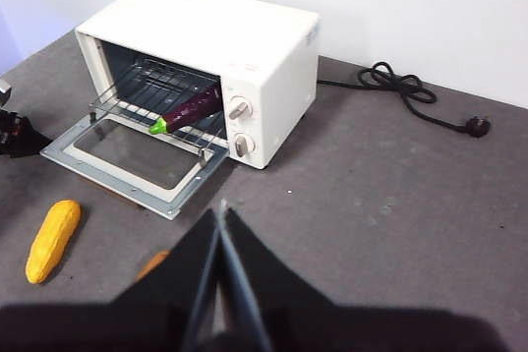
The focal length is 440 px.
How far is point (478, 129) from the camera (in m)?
0.758
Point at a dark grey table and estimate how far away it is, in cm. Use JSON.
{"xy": [371, 194], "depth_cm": 69.7}
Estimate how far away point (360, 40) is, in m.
0.890
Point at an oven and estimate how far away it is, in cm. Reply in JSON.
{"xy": [204, 27], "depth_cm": 70.8}
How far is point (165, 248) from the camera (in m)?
0.660
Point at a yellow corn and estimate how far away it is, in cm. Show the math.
Position in the image: (53, 240)
Edge pixels: (30, 283), (73, 200)
Size in pixels = sqrt((73 - 30)^2 + (283 - 200)^2) = 93 px
Physical size: about 13.2 cm
Depth = focal length * physical size / size in pixels = 440 * 13.2 / 93 = 62.5 cm
